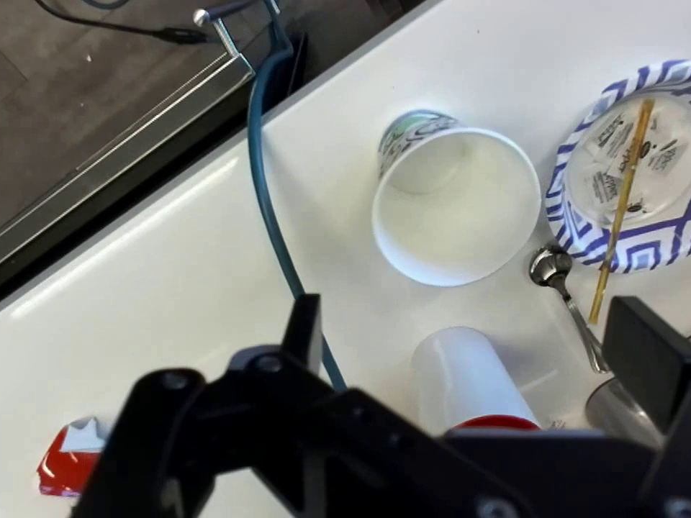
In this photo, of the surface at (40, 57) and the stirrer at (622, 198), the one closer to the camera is the stirrer at (622, 198).
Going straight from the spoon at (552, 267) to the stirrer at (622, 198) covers 7.0 cm.
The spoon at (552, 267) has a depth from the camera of 40.1 cm.
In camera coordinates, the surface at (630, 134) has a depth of 36.8 cm.
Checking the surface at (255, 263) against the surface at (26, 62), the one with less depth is the surface at (255, 263).
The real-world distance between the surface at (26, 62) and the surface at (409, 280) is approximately 112.6 cm.
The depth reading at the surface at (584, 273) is 43.0 cm.
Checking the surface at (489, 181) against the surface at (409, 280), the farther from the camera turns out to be the surface at (409, 280).
